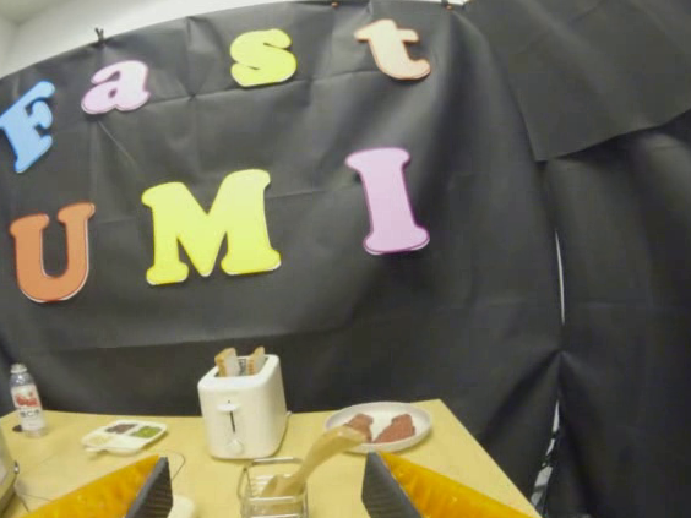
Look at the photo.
Q: Is the wooden spoon at (316,458) nearer than 50cm to the camera or not?
A: yes
Q: What is the distance between the camera and the spot at pixel (436,227)?
A: It's 99.7cm away.
Q: Which is the far one, the spot at pixel (392,132) or the chopstick holder at (275,507)?
A: The spot at pixel (392,132) is deeper.
Q: Determine the distance from the spot at pixel (392,132) to the chopstick holder at (275,507).
A: My estimate is 100.8cm.
Q: What is the true 3D distance from the spot at pixel (560,333) to the wooden spoon at (316,458)?
A: Just about 87.4cm.
Q: the depth at the spot at pixel (551,408)?
A: It's about 94.5cm away.
Q: Which is closest to the camera between the spot at pixel (20,47) and the spot at pixel (196,496)?
A: The spot at pixel (196,496) is closer.
